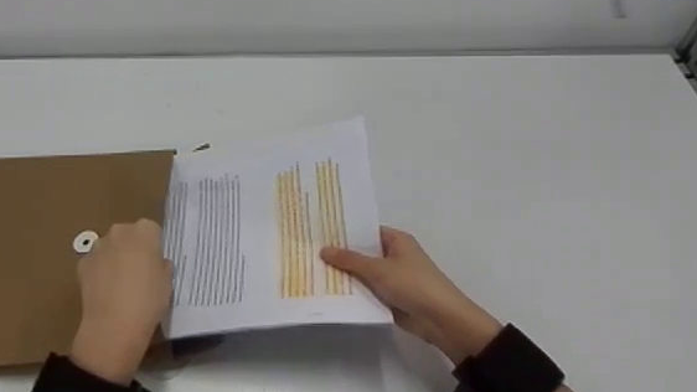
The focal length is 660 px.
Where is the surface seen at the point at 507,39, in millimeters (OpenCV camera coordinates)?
(206, -207, 903)

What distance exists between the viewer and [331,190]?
2.019 feet

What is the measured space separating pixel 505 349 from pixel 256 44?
0.490 m

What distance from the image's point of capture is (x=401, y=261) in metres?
0.561

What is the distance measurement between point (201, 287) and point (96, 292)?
13.2 centimetres

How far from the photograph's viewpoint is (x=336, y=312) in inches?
21.42

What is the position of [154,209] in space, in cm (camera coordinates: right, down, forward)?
(-19.4, 1.4, 63.9)

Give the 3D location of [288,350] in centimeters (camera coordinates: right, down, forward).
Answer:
(-5.4, 13.5, 58.7)

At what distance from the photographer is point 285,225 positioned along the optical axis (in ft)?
2.009

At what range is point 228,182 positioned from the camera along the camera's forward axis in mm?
642

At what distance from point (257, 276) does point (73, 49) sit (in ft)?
1.337

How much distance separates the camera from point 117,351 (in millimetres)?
432

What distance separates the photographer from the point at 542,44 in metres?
0.916

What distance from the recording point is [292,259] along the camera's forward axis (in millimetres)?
595

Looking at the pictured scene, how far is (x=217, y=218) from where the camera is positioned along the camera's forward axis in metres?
0.622

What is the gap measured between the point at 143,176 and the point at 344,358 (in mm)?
269
